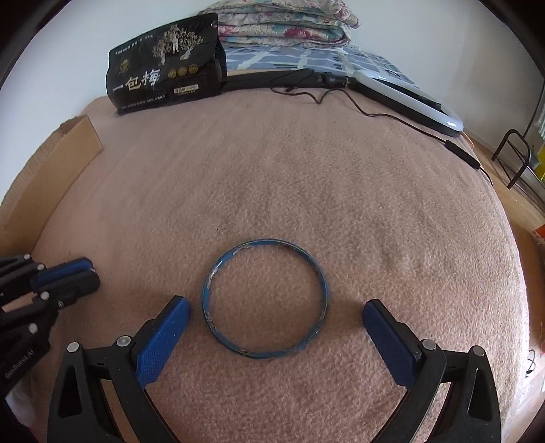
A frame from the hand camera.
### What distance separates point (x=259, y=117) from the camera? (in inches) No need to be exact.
I'd estimate 9 in.

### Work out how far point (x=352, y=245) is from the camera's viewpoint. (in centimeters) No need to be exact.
Close to 13 cm.

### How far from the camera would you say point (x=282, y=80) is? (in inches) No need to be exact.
Roughly 11 in from the viewpoint.

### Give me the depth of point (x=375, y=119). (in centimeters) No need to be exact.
About 23 cm.

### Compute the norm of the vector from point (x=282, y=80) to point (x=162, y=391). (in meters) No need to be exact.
Roughly 0.40 m.

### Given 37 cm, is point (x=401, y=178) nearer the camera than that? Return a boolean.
True

